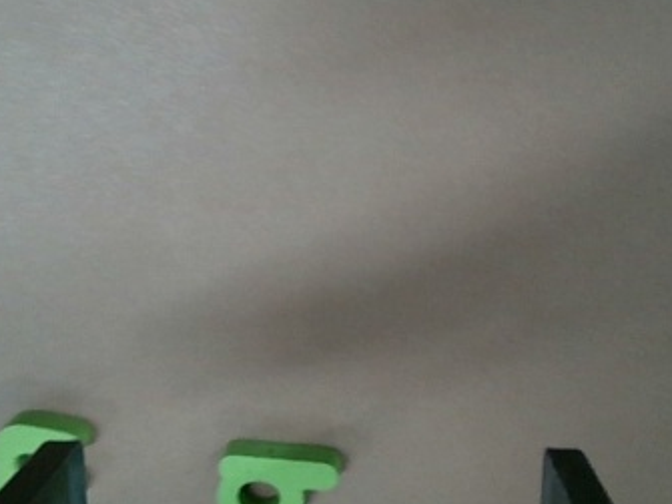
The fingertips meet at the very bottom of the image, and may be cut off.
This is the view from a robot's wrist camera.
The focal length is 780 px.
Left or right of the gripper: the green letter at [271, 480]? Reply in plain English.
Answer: In the photo, the green letter at [271, 480] is found to the left of the gripper.
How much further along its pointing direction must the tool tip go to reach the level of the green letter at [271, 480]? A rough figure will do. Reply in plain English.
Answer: In the gripper's forward direction, the gap from the tips to the green letter at [271, 480] measures 5 cm.
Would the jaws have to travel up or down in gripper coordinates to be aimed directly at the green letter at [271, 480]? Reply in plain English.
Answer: In the end effector's frame, the vertical direction toward the green letter at [271, 480] is down.
